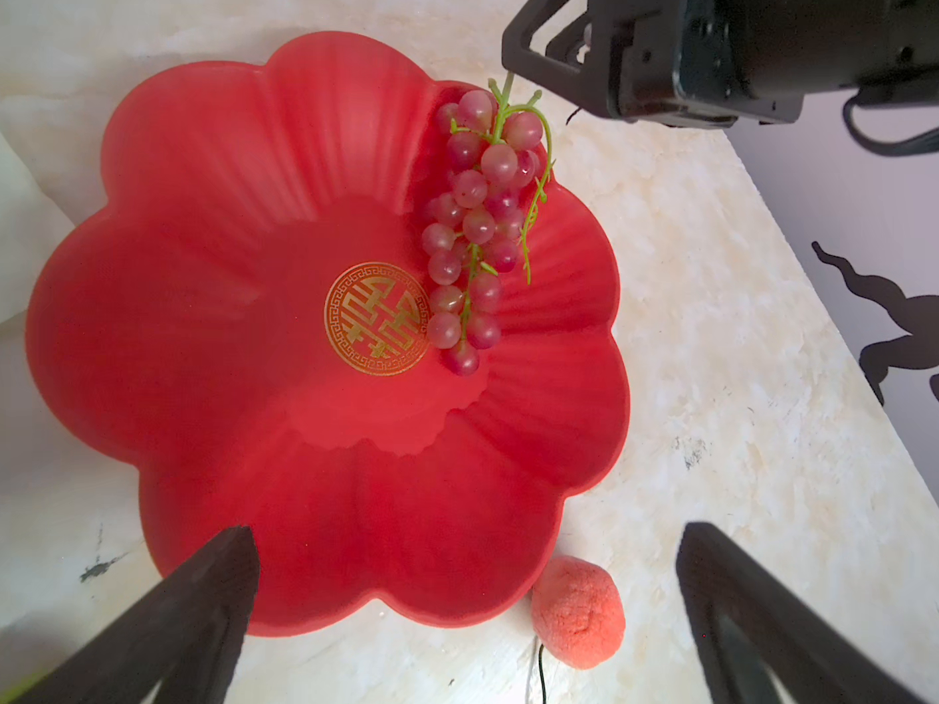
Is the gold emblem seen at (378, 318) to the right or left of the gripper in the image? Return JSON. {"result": "left"}
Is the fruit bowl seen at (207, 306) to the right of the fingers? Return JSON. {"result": false}
